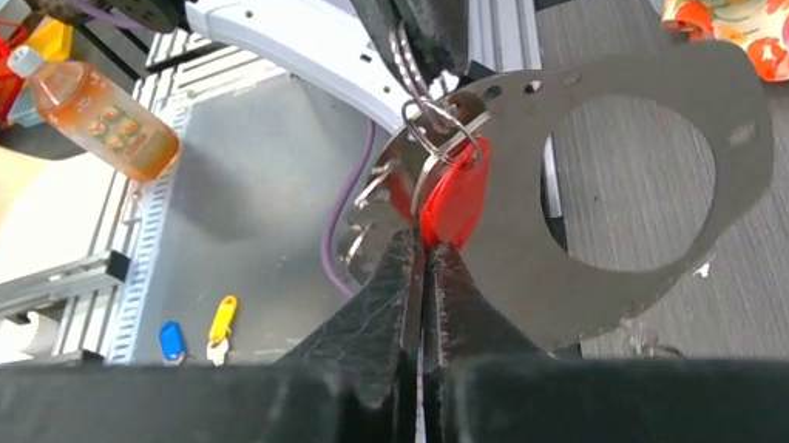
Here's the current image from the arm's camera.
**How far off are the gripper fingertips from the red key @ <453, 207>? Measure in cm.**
1.8 centimeters

